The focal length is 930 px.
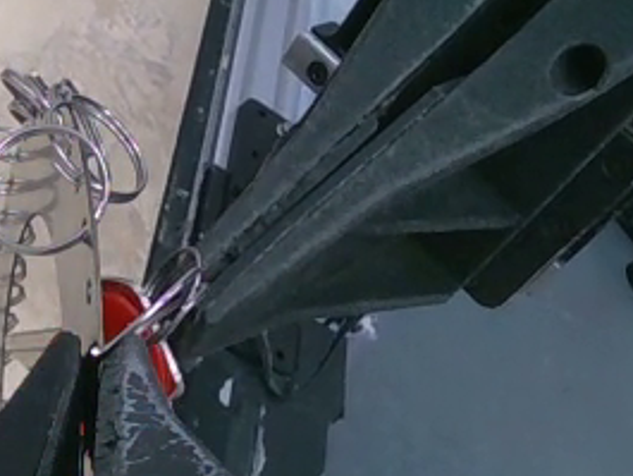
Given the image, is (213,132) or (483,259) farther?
(213,132)

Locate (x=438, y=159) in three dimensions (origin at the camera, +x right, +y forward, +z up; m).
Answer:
(0.020, 0.159, 0.013)

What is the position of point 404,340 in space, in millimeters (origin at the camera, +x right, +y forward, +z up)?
(59, 673, -71)

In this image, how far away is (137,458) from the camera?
0.090 meters

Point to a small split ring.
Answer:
(170, 295)

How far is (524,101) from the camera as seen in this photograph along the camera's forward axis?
160 mm

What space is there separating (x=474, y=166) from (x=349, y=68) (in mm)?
42

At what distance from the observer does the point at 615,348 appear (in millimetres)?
877

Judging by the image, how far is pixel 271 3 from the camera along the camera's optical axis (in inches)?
29.23

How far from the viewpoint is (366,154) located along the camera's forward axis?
0.161m

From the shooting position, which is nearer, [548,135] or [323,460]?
[548,135]

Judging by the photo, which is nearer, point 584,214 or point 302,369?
point 584,214

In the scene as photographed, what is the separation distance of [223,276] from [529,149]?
68 mm

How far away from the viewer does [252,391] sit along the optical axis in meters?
0.555

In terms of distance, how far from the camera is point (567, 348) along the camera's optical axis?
0.821m

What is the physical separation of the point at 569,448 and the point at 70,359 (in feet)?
2.257

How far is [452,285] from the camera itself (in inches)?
8.08

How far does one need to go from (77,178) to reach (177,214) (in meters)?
0.421
